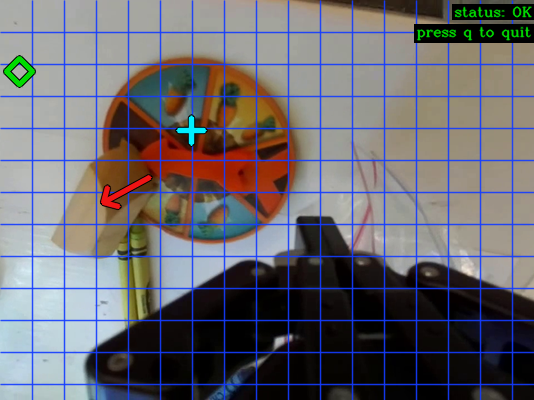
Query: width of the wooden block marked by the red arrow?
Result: about 1.3 in
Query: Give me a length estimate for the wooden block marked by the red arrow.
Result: about 2.5 in
